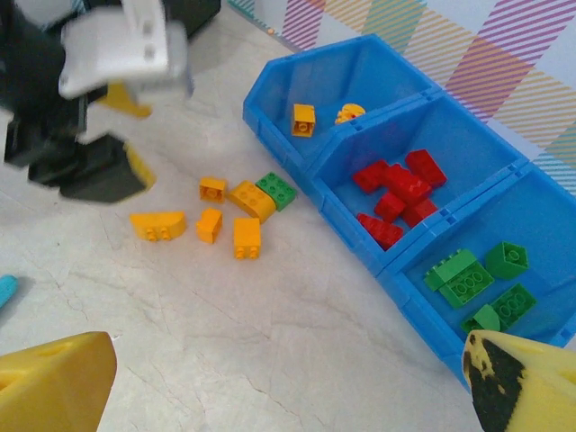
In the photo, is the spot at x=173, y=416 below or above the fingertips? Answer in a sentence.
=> The spot at x=173, y=416 appears below the fingertips in the photo.
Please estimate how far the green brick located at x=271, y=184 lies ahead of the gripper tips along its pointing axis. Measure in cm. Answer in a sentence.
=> Depth-wise, along the approach, the green brick located at x=271, y=184 lies in front of the fingers by 38.6 centimetres.
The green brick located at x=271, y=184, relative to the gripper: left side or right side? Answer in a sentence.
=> Horizontally, the green brick located at x=271, y=184 is offset from the gripper to the left.
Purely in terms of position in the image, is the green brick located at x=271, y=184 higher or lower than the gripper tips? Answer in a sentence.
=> The green brick located at x=271, y=184 is higher in the image.
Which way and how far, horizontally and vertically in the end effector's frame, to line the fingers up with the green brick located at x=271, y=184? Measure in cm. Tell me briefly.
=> The gripper should go 2.0 centimetres left and 10.1 centimetres down.
